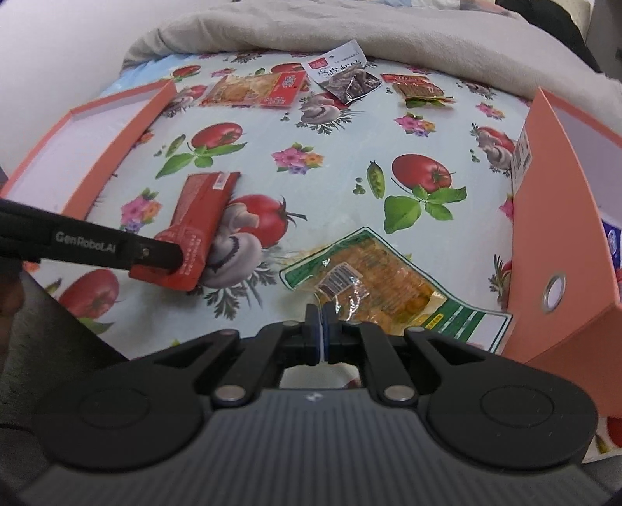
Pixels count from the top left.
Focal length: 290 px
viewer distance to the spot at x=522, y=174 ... 25.0 centimeters
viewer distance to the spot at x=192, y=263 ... 19.8 centimeters
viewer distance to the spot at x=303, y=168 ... 29.7 centimeters
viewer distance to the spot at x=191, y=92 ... 44.5 centimeters
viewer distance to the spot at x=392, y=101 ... 39.9 centimeters
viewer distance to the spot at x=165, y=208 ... 26.4 centimeters
